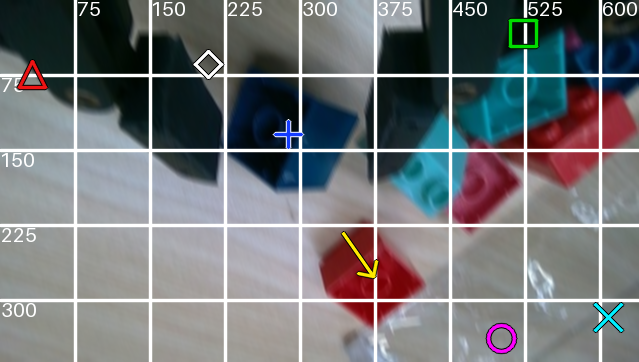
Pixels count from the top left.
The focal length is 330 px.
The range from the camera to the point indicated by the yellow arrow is 144 mm.
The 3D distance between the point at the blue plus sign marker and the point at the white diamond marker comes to 41 mm.
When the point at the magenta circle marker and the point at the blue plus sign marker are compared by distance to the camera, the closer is the point at the blue plus sign marker.
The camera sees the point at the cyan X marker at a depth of 202 mm.
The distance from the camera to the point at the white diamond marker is 116 mm.
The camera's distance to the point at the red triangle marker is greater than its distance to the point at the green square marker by 49 mm.
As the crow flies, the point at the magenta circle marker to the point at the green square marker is 192 mm.
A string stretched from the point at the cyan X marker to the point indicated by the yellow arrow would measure 171 mm.
